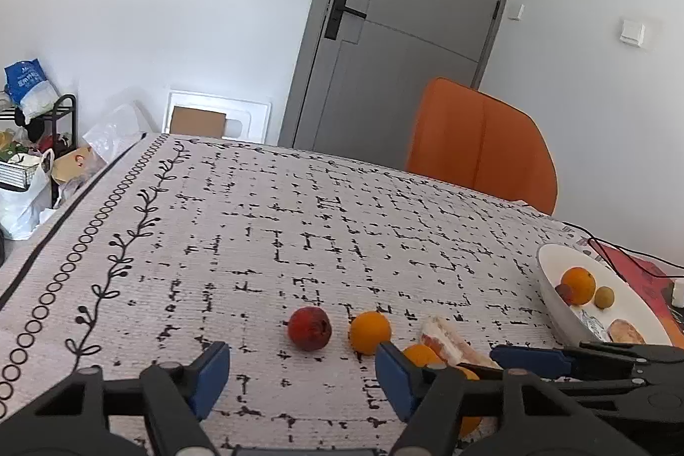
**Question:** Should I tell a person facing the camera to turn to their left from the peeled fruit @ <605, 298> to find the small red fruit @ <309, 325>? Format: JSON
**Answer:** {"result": "no"}

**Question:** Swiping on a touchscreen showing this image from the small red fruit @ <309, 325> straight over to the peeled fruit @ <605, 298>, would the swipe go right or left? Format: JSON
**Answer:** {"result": "right"}

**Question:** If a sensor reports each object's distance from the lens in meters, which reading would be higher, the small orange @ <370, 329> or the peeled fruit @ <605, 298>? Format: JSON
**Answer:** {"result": "the peeled fruit"}

